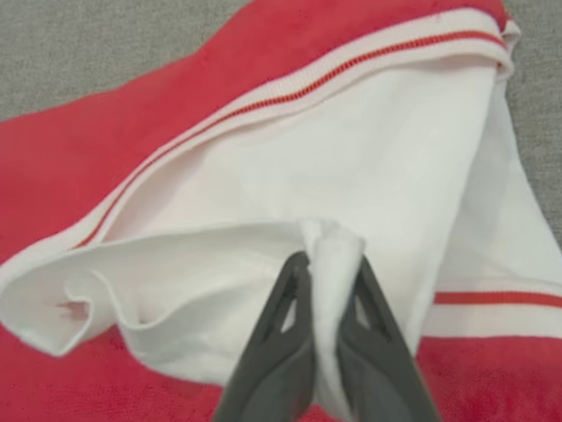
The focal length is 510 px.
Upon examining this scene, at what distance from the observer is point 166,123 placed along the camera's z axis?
0.164 m

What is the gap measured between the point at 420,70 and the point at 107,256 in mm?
82

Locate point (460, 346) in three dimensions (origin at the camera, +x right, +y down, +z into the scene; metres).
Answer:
(0.043, 0.033, 0.120)

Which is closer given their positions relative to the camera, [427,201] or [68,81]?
[427,201]

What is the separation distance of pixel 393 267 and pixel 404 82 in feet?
0.145

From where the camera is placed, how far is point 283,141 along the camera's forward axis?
12.3cm

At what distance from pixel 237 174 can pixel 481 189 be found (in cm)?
6.3

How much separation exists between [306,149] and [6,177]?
12.4 cm

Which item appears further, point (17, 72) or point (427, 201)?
point (17, 72)

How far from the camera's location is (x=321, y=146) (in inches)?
4.67

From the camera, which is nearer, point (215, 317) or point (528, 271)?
point (215, 317)

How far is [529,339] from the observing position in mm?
116

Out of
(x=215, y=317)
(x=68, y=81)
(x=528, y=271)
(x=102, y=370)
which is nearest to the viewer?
(x=215, y=317)

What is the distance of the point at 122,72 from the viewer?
0.717 ft

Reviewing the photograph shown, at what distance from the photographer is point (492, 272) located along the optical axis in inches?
4.89

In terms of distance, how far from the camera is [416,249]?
0.343 ft

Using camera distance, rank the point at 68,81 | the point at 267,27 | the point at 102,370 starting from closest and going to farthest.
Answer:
the point at 267,27
the point at 102,370
the point at 68,81

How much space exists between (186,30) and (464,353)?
0.168m

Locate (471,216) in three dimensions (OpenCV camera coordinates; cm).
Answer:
(4.9, 0.1, 12.8)

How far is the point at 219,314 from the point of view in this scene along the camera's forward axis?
0.103 meters

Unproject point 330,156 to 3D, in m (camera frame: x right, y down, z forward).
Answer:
(0.011, -0.012, 0.117)

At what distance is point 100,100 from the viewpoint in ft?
0.658

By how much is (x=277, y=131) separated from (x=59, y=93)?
0.142 metres
